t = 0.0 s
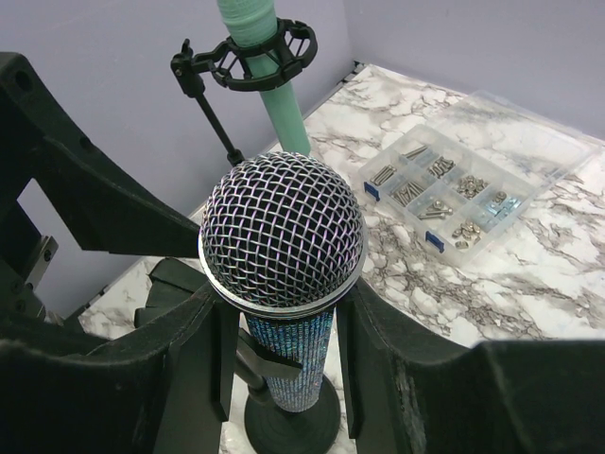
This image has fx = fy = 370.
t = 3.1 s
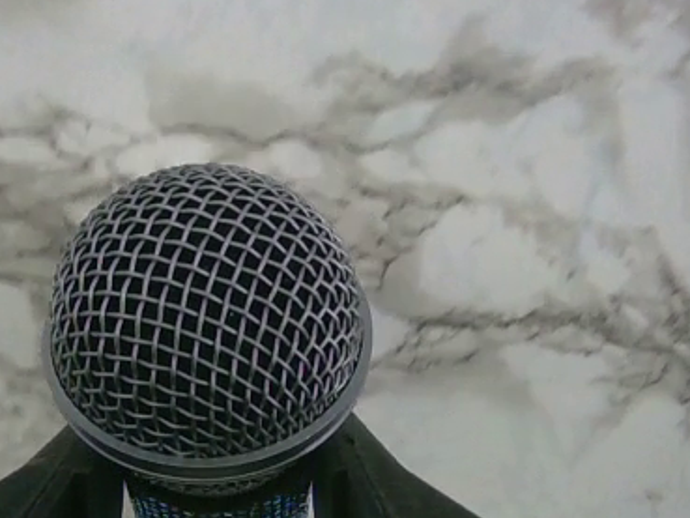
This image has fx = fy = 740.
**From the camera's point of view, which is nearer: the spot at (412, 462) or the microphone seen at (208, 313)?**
The microphone seen at (208, 313).

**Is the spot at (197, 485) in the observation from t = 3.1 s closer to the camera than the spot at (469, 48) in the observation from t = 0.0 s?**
Yes.

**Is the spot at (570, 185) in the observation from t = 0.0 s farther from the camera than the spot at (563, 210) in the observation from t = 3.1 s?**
Yes.

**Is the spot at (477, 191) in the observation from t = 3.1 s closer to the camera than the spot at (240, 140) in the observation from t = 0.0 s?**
Yes.

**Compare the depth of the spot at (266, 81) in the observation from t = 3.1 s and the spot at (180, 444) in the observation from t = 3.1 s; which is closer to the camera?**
The spot at (180, 444) in the observation from t = 3.1 s.

